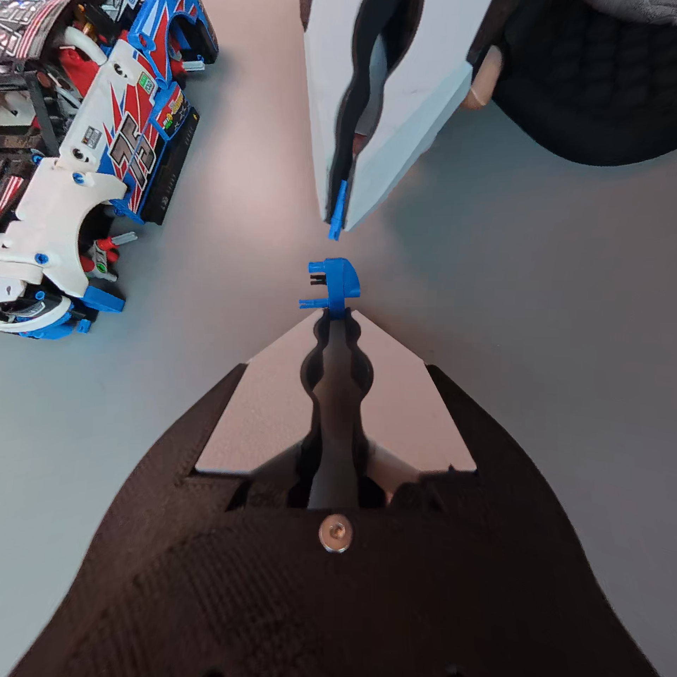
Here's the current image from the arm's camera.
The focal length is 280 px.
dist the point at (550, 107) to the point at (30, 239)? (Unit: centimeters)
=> 28
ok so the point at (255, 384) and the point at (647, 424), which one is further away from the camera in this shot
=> point at (647, 424)
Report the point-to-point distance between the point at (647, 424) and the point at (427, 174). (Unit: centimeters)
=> 17
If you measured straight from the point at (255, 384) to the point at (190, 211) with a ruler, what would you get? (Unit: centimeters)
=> 16
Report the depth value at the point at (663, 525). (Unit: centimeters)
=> 11
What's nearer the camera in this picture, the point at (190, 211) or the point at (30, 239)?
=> point at (30, 239)
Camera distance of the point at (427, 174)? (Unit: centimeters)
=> 17
